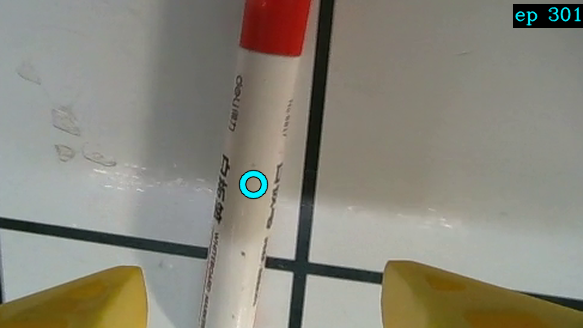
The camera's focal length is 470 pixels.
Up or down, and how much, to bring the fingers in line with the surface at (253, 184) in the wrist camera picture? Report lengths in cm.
The surface at (253, 184) is 0.4 centimetres up.
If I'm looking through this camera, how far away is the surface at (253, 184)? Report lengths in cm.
Its depth is about 11.8 centimetres.
